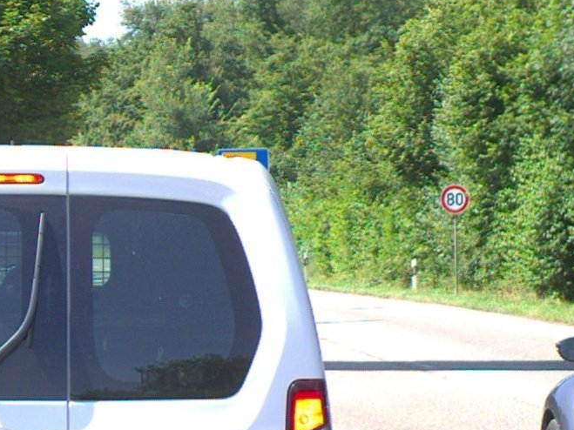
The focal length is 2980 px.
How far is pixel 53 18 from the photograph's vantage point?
48100 millimetres

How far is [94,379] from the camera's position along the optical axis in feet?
25.2

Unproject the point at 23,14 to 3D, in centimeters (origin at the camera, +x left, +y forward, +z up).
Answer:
(433, 4922, 330)

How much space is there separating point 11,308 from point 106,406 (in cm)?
109

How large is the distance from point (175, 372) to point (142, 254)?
147 cm

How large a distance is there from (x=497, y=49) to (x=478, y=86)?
1274mm

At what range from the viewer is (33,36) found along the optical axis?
4810 centimetres

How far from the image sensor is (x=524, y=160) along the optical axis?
72.6 meters

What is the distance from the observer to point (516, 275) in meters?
76.6

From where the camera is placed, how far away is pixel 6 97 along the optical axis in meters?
49.3

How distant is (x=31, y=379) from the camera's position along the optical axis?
7.70 m

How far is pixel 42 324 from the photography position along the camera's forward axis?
927 cm

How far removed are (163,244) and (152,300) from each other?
1384mm

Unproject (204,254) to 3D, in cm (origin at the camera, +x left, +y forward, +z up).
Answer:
(22, 775, -10)

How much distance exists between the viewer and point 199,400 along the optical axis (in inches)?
305

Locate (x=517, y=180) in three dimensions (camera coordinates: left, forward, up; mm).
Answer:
(-5721, 74960, 837)

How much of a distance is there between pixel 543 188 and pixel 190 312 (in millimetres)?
64343

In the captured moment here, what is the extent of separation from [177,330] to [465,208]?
6729cm
